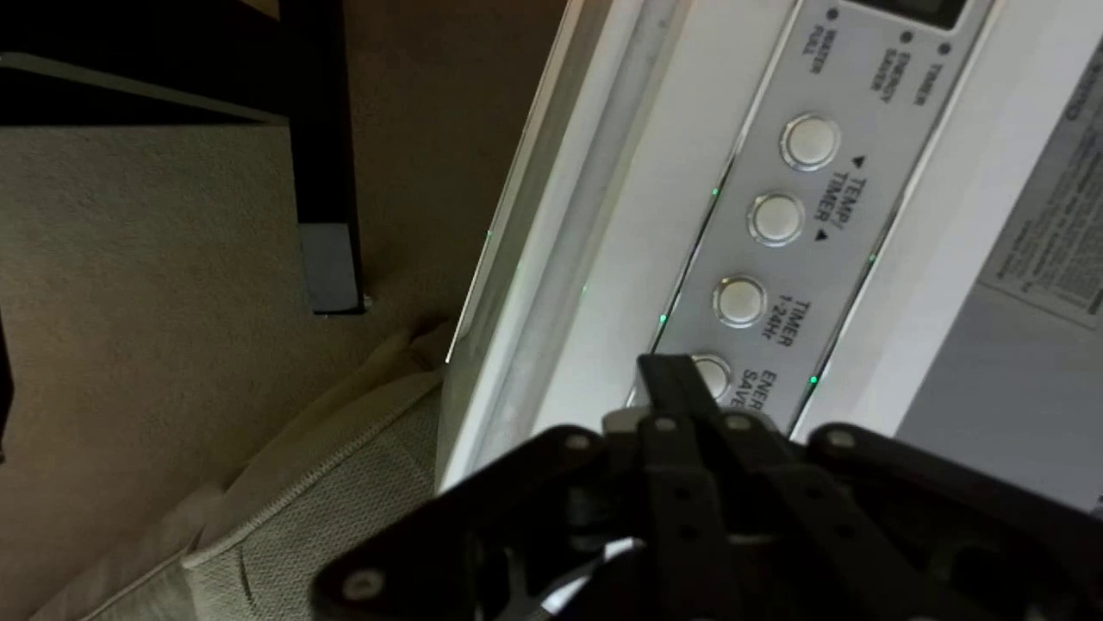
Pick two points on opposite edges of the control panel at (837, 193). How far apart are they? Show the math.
Real size ≈ 4.7 cm
Edges: (734, 148), (893, 218)
Size in the image = √((893 − 734)² + (218 − 148)²) = 174 px
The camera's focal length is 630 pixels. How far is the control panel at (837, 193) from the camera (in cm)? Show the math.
Depth = focal length × real size / size in the image = 630 × 4.7 / 174 = 17.0 cm
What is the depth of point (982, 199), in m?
0.169
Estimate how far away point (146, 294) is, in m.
1.070
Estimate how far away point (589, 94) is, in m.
0.198
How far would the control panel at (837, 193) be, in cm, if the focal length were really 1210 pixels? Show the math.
Depth = focal length × real size / size in the image = 1210 × 4.7 / 174 = 32.7 cm
